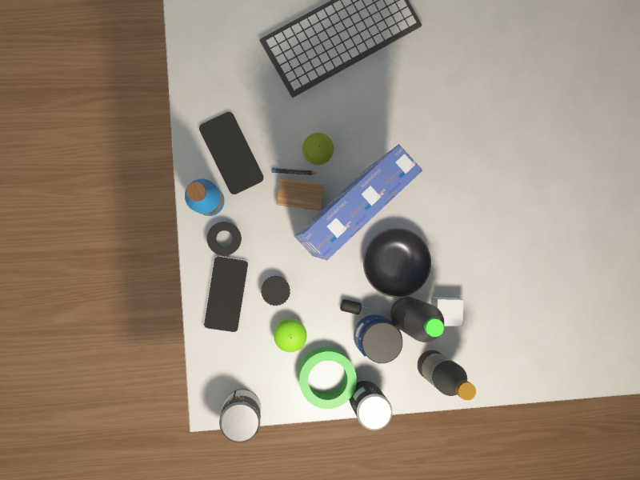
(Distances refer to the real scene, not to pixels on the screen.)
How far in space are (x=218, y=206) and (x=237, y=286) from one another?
0.18 meters

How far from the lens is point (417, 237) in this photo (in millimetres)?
1246

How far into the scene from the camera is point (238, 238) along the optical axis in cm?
123.4

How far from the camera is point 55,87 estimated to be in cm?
183.0

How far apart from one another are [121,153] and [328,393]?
1.00 meters

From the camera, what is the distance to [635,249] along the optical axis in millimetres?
1320

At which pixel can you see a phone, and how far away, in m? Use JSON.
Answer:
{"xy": [231, 153], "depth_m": 1.244}

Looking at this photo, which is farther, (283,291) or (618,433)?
(618,433)

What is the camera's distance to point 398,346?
117.8 cm

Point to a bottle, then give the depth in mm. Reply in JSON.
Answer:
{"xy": [446, 375], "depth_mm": 1119}

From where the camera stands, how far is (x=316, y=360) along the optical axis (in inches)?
47.87

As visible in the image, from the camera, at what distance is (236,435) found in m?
1.14

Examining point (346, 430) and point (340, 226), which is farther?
point (346, 430)

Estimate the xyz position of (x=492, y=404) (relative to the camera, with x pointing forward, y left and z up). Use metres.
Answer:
(1.293, -0.352, -0.336)

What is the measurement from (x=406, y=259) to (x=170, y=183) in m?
0.87

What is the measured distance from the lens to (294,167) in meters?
1.26

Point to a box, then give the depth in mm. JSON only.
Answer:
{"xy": [358, 203], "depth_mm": 953}

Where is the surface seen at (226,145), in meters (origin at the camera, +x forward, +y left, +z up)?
(1.244, 0.183, 0.186)

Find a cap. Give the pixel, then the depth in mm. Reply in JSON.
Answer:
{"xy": [275, 290], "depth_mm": 1228}

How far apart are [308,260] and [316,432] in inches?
32.29

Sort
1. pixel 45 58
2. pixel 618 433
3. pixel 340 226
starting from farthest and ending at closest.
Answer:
pixel 618 433 > pixel 45 58 > pixel 340 226
